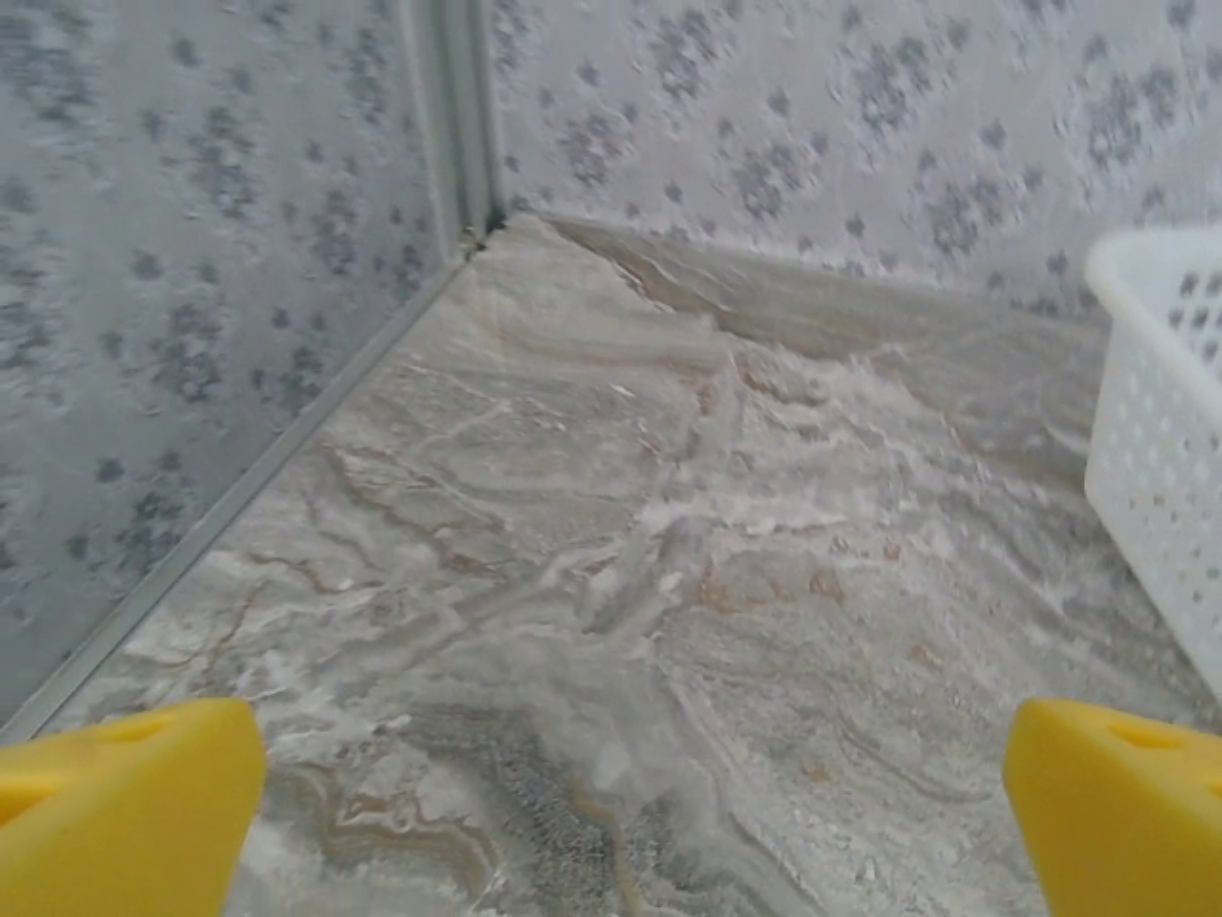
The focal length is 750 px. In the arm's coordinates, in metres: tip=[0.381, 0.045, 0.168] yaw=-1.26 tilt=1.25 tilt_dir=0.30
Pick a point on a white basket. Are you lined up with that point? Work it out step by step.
White basket: at (1158, 444)
Spot straight below the gripper: below the image
Gap right in the image ≈ 0.177 m
Gap up in the image ≈ 0.140 m
Image right, in the arm's axes = (cos(yaw), sin(yaw)) = (cos(-1.26), sin(-1.26)) = (0.306, -0.952)
Image up, in the arm's axes = (-sin(yaw), cos(yaw)) = (0.952, 0.306)
Move = gap right × image right + gap up × image up = 0.177 × (0.306, -0.952) + 0.140 × (0.952, 0.306) = (0.187, -0.126) m
Target = tip + move = (0.381, 0.045) + (0.187, -0.126) = (0.568, -0.081) m
Length of the move = √(0.187² + (-0.126)²) = 0.225 m
Lined up (within 0.02 m)? 0.225 ≥ 0.02, so no
